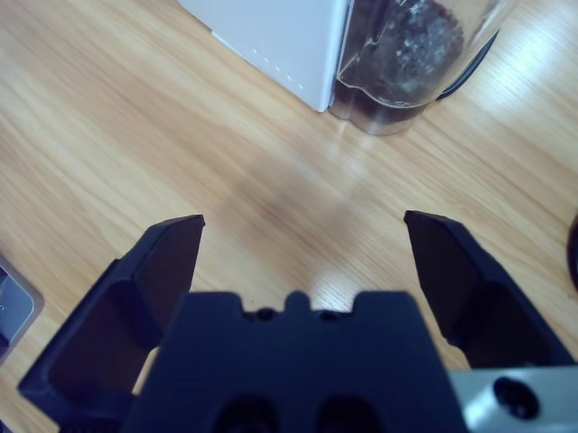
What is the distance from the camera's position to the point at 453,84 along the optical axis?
8.99 inches

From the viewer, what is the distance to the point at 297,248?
0.731 ft

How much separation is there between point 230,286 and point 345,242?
101 mm

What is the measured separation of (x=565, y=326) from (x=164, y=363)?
0.306 m

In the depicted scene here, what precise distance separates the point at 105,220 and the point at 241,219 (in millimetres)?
115

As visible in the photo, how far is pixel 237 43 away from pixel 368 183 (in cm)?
16.2

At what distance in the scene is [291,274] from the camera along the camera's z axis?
8.71 inches

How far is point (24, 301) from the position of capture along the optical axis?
21.2 cm

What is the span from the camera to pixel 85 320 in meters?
0.060

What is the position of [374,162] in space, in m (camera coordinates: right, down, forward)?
(0.066, -0.057, 0.228)

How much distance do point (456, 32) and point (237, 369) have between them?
161mm

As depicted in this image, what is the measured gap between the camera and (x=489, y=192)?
225mm

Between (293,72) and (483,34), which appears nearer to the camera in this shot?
(483,34)

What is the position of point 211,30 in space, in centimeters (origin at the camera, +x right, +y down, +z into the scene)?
(-7.6, -18.0, 23.9)

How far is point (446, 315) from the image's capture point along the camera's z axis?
0.088 meters

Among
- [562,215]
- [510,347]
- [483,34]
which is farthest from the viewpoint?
[562,215]

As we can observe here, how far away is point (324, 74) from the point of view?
179 mm

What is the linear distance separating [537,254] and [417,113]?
0.516 feet

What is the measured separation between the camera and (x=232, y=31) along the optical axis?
21.2cm

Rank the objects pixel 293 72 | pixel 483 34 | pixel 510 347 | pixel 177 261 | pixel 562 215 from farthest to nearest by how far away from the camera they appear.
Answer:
pixel 562 215 > pixel 293 72 > pixel 483 34 > pixel 177 261 > pixel 510 347

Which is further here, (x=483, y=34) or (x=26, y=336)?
(x=26, y=336)

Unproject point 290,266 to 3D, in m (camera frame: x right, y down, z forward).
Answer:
(-0.005, 0.031, 0.222)

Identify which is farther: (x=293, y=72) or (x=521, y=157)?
(x=521, y=157)
